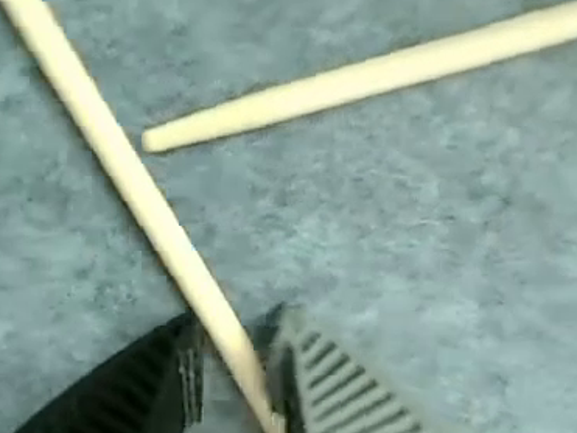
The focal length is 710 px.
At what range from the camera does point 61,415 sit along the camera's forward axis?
3.92 inches

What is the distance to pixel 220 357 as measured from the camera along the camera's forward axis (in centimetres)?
13.3

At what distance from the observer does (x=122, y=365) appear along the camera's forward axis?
11.2 centimetres

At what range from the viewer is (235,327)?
13.0cm

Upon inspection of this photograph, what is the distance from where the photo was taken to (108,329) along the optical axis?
0.431ft

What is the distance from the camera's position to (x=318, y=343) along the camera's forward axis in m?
0.115
